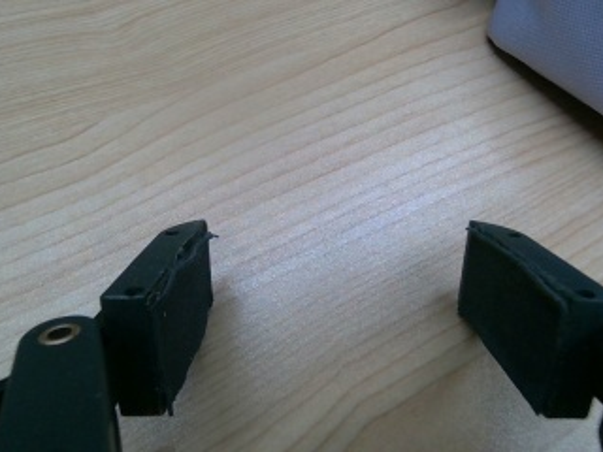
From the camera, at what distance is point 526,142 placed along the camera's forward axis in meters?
0.135

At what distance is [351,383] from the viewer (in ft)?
0.318

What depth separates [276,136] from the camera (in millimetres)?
134

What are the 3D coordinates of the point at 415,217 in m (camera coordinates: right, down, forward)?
(0.033, -0.002, 0.120)

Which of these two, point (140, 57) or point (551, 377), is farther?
point (140, 57)

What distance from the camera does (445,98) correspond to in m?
0.144

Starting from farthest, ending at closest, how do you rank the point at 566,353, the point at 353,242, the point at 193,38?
the point at 193,38 → the point at 353,242 → the point at 566,353

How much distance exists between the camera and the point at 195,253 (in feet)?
0.266

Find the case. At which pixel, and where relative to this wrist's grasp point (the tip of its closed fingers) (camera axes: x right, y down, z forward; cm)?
(600,64), offset (8.1, -5.5, 0.8)

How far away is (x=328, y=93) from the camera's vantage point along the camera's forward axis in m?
0.145

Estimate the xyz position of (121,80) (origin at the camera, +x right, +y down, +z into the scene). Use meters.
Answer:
(-0.065, -0.053, 0.146)

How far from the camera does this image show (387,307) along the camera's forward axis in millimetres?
106

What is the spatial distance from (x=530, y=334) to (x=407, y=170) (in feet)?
0.229

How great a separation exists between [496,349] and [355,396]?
0.112 ft

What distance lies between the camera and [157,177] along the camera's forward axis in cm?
12.5

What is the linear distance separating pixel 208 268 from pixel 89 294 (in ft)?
0.130

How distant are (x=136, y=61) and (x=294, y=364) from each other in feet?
0.408
